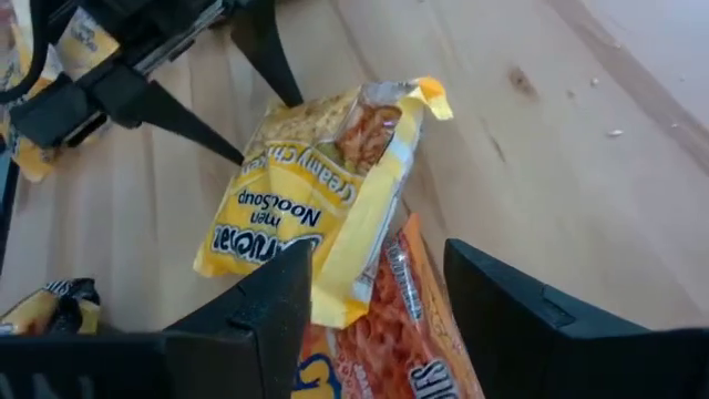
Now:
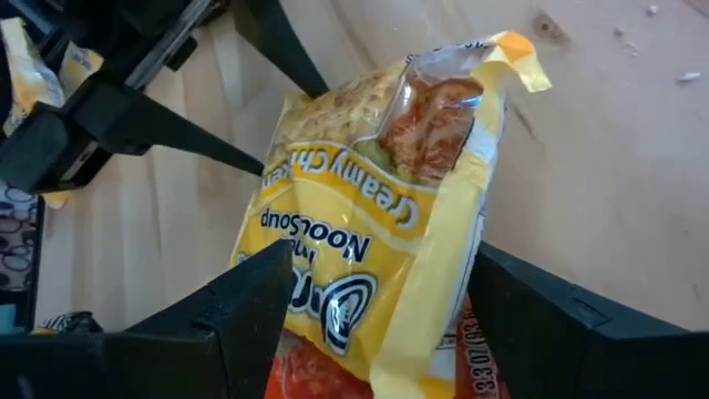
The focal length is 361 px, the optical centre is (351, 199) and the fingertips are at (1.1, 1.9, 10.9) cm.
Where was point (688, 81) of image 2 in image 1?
[615, 136]
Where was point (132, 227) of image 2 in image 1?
[122, 204]
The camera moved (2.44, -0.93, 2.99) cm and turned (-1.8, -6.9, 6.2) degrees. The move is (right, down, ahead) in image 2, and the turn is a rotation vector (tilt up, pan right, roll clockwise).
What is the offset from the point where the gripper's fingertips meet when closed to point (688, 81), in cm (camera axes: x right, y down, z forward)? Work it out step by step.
In image 1: (615, 136)
Lens distortion: small, but the shift is too small to rely on once the turn is undone
Depth: about 11.8 cm
Right of the camera = (x - centre x) * depth / focal length = (688 - 351) * 11.8 / 361 = 11.0 cm
Down from the camera = (y - centre y) * depth / focal length = (81 - 199) * 11.8 / 361 = -3.9 cm
Offset = (right, down, depth) - fingertips = (11.0, -3.9, 11.8) - (1.1, 1.9, 10.9) = (9.9, -5.8, 0.9) cm
Is that point where the fingertips would close? no
